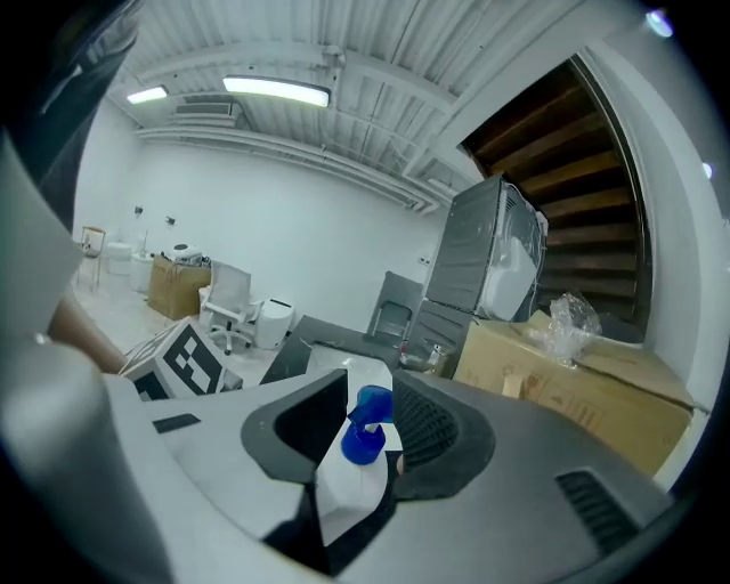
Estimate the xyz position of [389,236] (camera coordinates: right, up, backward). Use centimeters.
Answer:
(36.7, 80.6, -265.6)

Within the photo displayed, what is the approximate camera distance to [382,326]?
2483 mm

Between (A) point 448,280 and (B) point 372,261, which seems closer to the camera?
(A) point 448,280

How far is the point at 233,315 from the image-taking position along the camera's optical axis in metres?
1.43

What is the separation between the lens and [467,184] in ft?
6.24

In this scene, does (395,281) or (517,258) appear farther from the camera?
(395,281)

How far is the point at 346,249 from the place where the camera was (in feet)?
8.24

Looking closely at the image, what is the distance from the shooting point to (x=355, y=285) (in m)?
2.55

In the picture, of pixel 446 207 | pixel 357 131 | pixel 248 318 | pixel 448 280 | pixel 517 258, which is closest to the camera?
pixel 517 258

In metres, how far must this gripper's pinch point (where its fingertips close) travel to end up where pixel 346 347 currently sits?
0.61

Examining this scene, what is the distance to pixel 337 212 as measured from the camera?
97.16 inches

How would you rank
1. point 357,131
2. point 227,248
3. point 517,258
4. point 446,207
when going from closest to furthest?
point 517,258, point 357,131, point 227,248, point 446,207

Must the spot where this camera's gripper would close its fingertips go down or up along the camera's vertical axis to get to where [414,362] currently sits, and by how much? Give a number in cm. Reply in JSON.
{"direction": "down", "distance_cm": 16.0}

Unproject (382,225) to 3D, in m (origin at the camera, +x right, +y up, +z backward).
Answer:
(0.258, 0.985, -2.630)

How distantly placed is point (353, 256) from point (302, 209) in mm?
1031

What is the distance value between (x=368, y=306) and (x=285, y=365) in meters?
2.21

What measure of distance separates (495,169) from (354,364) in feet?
6.89

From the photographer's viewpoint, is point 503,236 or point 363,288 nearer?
point 503,236

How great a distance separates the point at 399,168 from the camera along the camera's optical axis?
229.6 centimetres

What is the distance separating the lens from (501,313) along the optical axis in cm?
73.1

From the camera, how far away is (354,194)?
2518 mm

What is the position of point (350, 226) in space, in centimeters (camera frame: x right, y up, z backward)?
(-23.5, 92.5, -252.0)

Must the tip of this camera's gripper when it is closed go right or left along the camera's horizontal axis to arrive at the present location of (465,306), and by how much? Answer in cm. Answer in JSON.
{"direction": "right", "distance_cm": 52.2}

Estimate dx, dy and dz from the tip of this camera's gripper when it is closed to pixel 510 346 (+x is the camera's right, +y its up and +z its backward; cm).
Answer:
(31.9, -7.4, -19.4)

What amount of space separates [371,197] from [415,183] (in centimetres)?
77.3

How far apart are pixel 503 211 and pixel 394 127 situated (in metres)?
1.72

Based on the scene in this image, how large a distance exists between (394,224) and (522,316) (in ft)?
7.48
